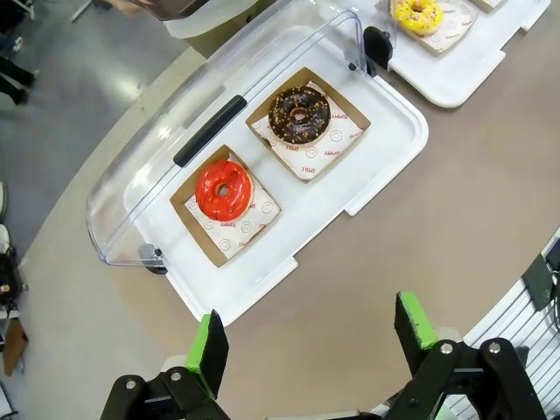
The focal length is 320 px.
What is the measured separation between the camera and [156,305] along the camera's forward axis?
52.1 cm

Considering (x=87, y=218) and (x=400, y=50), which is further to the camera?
(x=400, y=50)

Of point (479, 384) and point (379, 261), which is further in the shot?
point (379, 261)

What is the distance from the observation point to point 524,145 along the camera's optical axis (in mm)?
388

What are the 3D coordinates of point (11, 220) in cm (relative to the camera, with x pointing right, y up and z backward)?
(-225.2, -6.0, -198.6)

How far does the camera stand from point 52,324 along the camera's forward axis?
173.5 cm

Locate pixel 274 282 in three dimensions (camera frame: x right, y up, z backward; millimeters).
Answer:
(-7, -96, -441)

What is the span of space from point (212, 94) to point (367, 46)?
24.7 cm

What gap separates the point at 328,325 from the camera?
17.43 inches

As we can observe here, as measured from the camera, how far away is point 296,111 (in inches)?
17.84

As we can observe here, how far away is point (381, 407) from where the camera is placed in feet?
1.660

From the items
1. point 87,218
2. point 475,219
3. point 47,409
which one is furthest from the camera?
point 47,409

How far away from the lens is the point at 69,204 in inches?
69.74

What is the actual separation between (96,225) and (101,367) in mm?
1764

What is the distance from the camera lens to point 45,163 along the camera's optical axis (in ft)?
6.278

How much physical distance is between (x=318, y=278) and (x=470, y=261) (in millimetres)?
228

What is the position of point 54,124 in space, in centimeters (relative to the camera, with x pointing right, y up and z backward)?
(-172.6, 68.5, -193.7)

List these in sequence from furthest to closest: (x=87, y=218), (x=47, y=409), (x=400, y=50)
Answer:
(x=47, y=409)
(x=400, y=50)
(x=87, y=218)

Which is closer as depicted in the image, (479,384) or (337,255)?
(479,384)

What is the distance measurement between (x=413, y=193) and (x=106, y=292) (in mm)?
1751

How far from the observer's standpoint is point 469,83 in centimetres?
39.9

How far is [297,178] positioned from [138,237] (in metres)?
0.297

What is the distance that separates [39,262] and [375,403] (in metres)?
2.352
